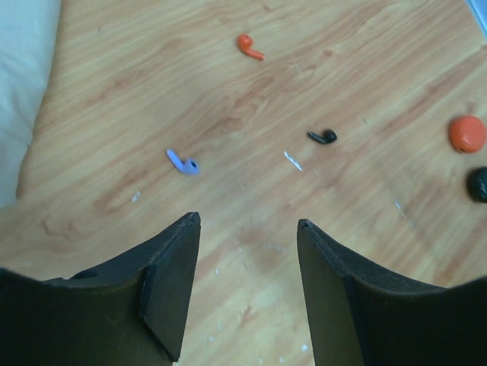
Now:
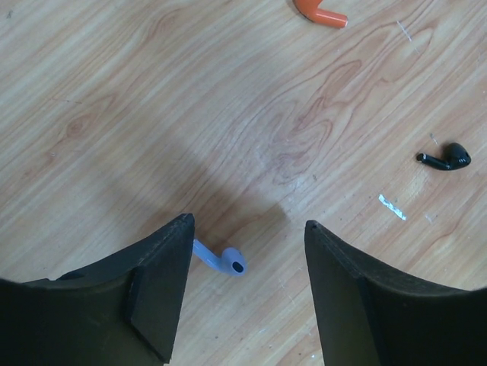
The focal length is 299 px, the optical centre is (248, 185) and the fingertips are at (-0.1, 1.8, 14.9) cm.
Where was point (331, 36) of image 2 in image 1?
[256, 63]
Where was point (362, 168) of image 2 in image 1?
[273, 134]
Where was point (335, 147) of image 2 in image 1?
[257, 119]
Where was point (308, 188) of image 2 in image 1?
[241, 139]
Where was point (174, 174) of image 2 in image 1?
[166, 116]
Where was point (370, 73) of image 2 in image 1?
[278, 85]
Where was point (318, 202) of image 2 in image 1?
[247, 148]
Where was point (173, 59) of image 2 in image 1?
[174, 60]
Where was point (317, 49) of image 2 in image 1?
[249, 68]
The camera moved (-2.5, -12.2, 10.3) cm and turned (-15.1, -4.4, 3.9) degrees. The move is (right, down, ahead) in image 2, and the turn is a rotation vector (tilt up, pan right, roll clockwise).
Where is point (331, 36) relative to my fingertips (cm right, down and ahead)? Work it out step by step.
Same point in image 1: (256, 63)
Lens distortion: small
Without the rotation = (256, 63) rotated by (15.1, 4.4, -3.9) degrees = (270, -45)
Shift in y = -45 - 36 = -81 px
Pixels from centre = -45 - 185 = -230 px
Depth = (focal length * move down - pixels from centre * move ahead) / shift = (299 * (-12.2) - (-230) * 10.3) / (-81) = (-3647.8 - (-2369)) / (-81) = -1278.8 / (-81) = 15.8 cm
Right of the camera ~ 4.5 cm
Down from the camera ~ -8.0 cm
From the fingertips = (right, down, depth) - fingertips = (4.5, -8.0, 15.8) - (-0.1, 1.8, 14.9) = (4.6, -9.8, 0.9) cm
If I closed now, would that point be between the fingertips? no
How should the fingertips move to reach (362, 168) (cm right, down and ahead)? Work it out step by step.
Same point in image 1: (273, 134)
Lens distortion: small
Without the rotation = (273, 134) rotated by (15.1, 4.4, -3.9) degrees = (293, 43)
Shift in y = 43 - 168 = -125 px
Pixels from centre = 43 - 185 = -142 px
Depth = (focal length * move down - pixels from centre * move ahead) / shift = (299 * (-12.2) - (-142) * 10.3) / (-125) = (-3647.8 - (-1462.6)) / (-125) = -2185.2 / (-125) = 17.5 cm
Right of the camera = (x - centre x) * depth / focal length = (362 - 248) * 17.5 / 299 = 6.7 cm
Down from the camera = (y - centre y) * depth / focal length = (168 - 185) * 17.5 / 299 = -1.0 cm
From the fingertips = (right, down, depth) - fingertips = (6.7, -1.0, 17.5) - (-0.1, 1.8, 14.9) = (6.8, -2.8, 2.6) cm
If I closed now, would that point be between the fingertips? no
